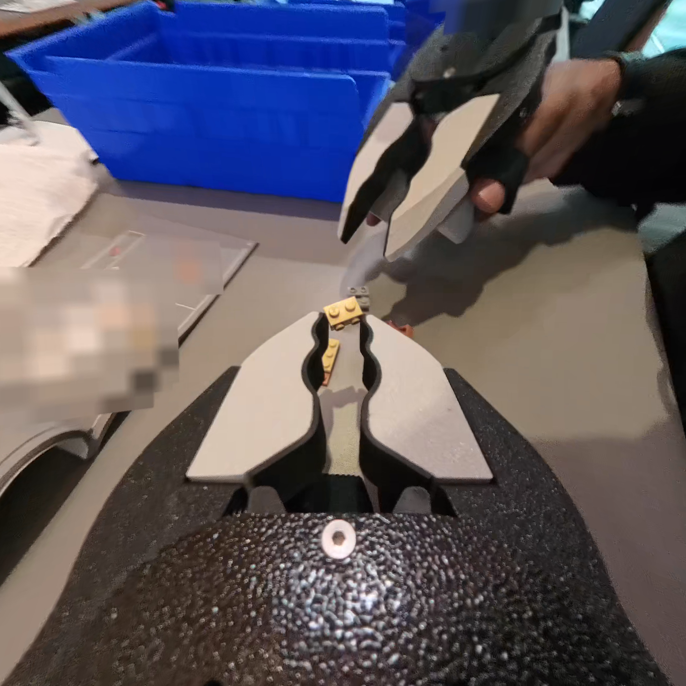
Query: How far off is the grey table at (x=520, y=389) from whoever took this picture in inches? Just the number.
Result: 7.3
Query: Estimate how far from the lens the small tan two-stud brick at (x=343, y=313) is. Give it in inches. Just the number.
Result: 5.2
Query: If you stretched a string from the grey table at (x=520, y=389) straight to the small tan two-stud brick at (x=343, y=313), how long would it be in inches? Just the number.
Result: 5.2
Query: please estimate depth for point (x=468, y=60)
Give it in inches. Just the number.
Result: 6.1
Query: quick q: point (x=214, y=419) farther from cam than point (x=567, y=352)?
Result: no
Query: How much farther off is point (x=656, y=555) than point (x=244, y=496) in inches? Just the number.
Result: 3.0
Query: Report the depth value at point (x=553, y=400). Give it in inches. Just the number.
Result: 7.1
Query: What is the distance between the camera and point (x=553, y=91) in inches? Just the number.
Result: 7.0
